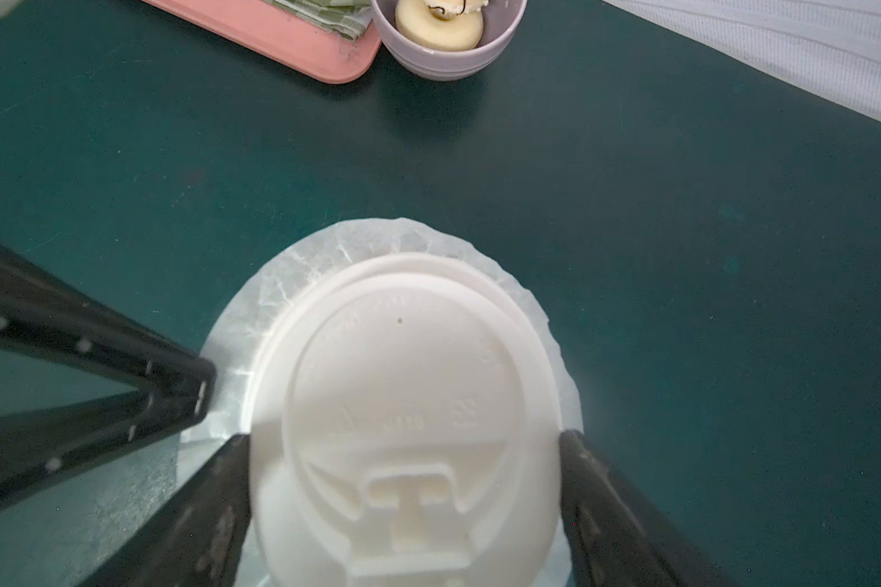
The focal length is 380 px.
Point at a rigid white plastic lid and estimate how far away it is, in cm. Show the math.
Pixel: (403, 402)
Endpoints: (246, 420), (561, 420)
Apparent size = 561 - 246 = 315 px
Actual size ≈ 8.5 cm
Depth = focal length * actual size / apparent size = 380 * 8.5 / 315 = 10.3 cm
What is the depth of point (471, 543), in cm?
9.2
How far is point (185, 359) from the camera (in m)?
0.098
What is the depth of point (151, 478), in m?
0.260
